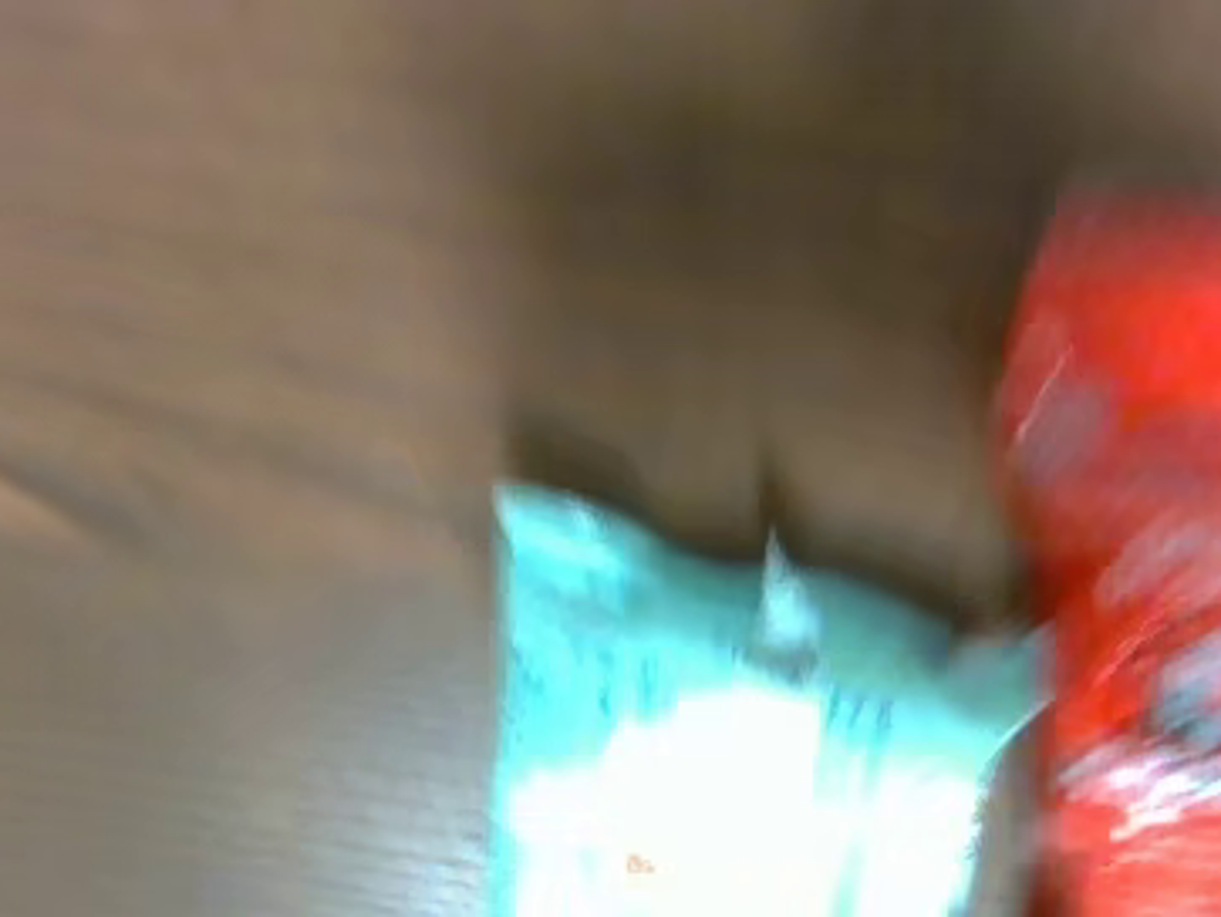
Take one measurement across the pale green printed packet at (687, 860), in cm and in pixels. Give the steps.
True span ≈ 6.8 cm
Edges: (493, 849), (968, 877)
Span in the image = √((968 − 493)² + (877 − 849)²) = 476 px
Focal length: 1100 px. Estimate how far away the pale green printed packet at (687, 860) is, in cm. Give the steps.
Distance = focal length × true span / span in the image = 1100 × 6.8 / 476 = 15.7 cm
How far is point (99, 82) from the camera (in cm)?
17.2
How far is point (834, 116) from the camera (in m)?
0.166
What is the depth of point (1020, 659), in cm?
15.6
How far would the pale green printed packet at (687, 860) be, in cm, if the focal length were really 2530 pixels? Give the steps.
Distance = focal length × true span / span in the image = 2530 × 6.8 / 476 = 36.1 cm
